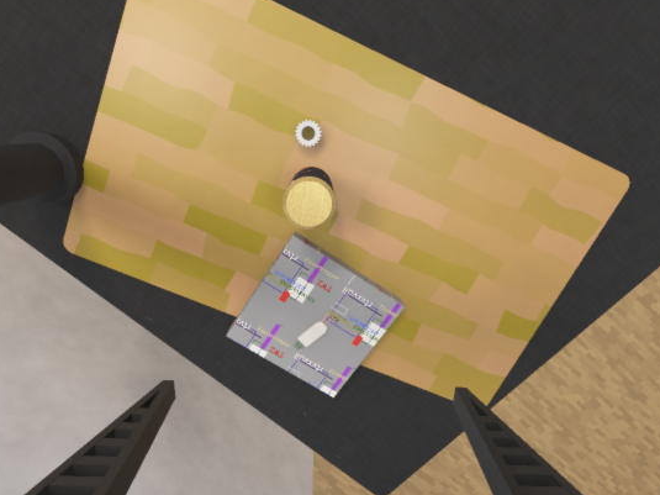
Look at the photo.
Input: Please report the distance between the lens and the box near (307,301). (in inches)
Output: 20.8 inches
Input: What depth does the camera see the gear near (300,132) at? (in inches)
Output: 18.7 inches
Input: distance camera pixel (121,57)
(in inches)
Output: 18.3 inches
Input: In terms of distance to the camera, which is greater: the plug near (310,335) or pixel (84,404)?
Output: pixel (84,404)
